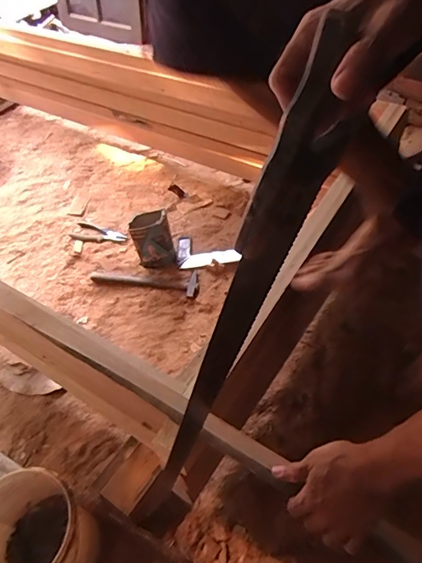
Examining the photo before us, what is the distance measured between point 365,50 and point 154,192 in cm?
125.6

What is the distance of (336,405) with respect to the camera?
95.3 centimetres

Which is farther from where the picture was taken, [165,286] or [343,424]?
[165,286]

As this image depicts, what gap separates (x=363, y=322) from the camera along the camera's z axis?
1.103 meters

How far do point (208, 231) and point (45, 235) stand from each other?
50.7 centimetres

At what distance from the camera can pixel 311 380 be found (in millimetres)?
1022

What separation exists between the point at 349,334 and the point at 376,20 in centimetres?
87.3

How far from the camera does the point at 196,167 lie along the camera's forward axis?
156.1 cm

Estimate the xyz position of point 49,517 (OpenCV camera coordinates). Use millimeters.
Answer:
(-303, 443, 831)

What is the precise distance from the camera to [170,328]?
1137 mm

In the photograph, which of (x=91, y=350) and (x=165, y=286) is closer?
(x=91, y=350)

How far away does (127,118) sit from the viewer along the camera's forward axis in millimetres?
1510

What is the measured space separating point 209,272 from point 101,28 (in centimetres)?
187.9

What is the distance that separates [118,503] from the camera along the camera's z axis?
837mm

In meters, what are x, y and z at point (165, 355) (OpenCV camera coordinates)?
(-0.111, 0.182, 1.092)

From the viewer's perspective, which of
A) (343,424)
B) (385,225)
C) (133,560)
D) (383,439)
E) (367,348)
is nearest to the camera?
(383,439)

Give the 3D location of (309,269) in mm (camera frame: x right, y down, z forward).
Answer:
(154, -18, 691)

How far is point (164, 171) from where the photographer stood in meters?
1.559

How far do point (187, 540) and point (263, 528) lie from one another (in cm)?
14.3

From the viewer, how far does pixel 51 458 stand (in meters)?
0.939

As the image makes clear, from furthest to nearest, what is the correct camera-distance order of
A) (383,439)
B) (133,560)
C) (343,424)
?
(343,424), (133,560), (383,439)

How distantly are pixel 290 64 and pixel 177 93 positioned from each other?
1136 millimetres
